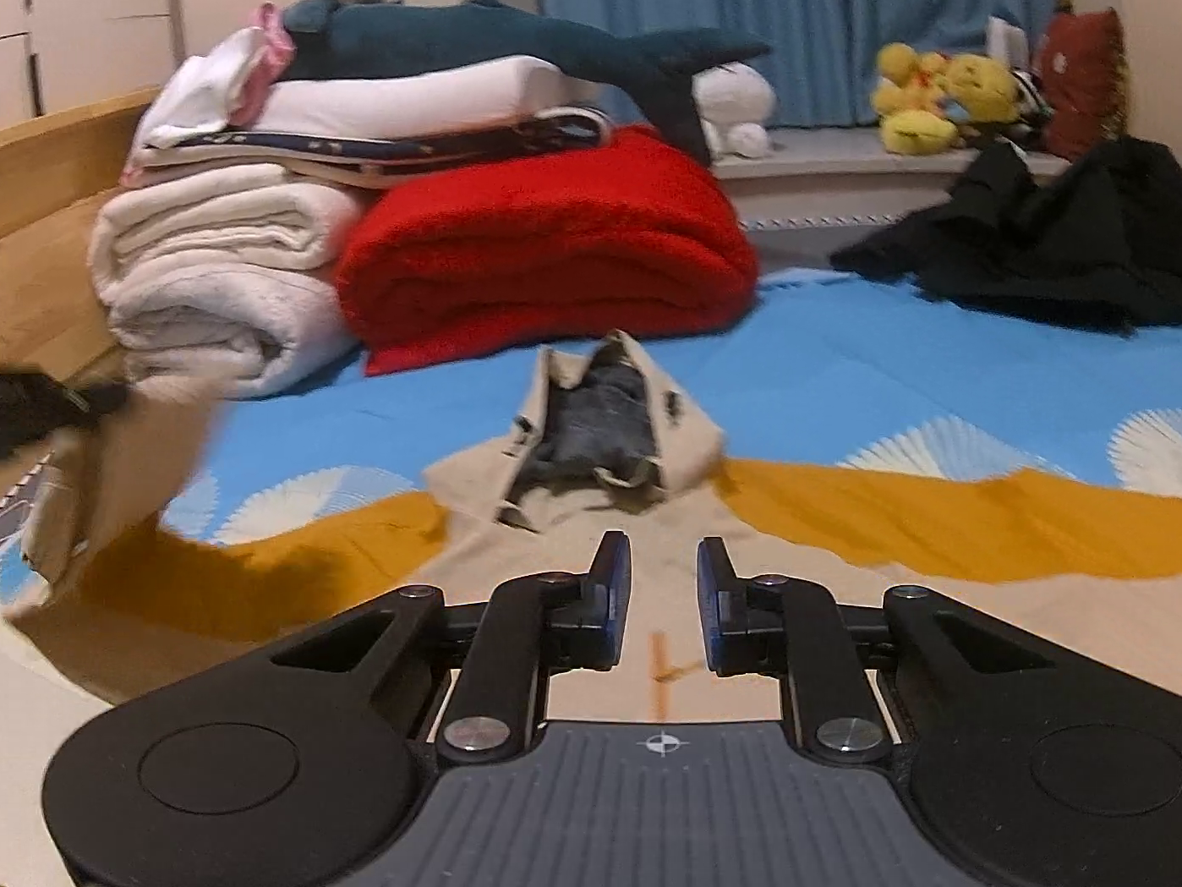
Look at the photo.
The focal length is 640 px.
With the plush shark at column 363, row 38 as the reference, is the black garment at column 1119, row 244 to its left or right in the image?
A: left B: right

B: right

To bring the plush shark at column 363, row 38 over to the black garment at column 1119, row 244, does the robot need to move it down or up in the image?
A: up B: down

B: down

